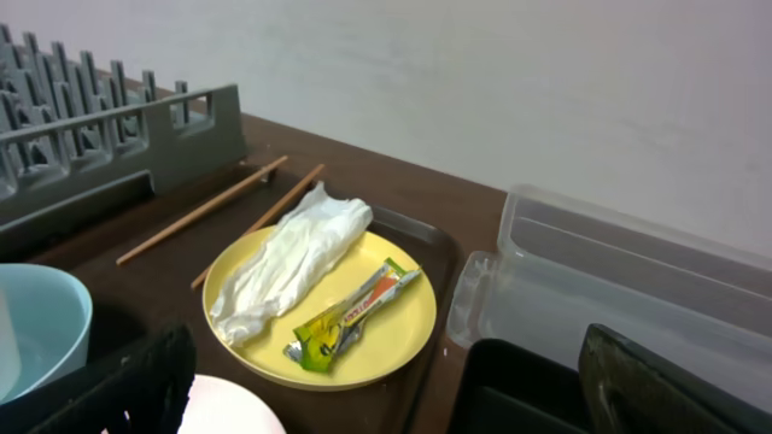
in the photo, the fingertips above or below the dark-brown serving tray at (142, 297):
below
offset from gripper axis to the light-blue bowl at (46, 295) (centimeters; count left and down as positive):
[21.4, 7.8]
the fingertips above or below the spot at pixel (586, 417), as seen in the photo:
above
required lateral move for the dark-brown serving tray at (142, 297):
left
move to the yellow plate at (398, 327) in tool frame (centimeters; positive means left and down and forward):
[-1.2, 14.3, 17.9]
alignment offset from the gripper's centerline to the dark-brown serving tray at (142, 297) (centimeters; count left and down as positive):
[18.5, 11.0]
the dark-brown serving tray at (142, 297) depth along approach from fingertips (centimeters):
17.3
